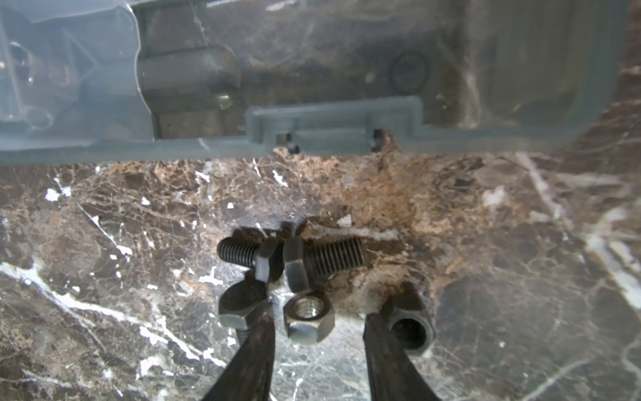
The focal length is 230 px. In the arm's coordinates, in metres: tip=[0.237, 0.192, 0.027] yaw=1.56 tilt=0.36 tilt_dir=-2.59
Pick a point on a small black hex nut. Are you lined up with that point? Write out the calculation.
Small black hex nut: pixel (309, 321)
Spot straight below the gripper: (320, 327)
Gap right in the picture ≈ -0.005 m
Gap up in the picture ≈ 0.003 m
Picture right, in the arm's axes = (cos(yaw), sin(yaw)) = (cos(1.56), sin(1.56)) = (0.011, 1.000)
Picture up, in the arm's axes = (-sin(yaw), cos(yaw)) = (-1.000, 0.011)
Move = gap right × picture right + gap up × picture up = -0.005 × (0.011, 1.000) + 0.003 × (-1.000, 0.011) = (-0.003, -0.005) m
Goal = tip + move = (0.237, 0.192) + (-0.003, -0.005) = (0.234, 0.187) m
Length of the move = √((-0.003)² + (-0.005)²) = 0.006 m
Lined up (within 0.02 m)? 0.006 < 0.02, so yes
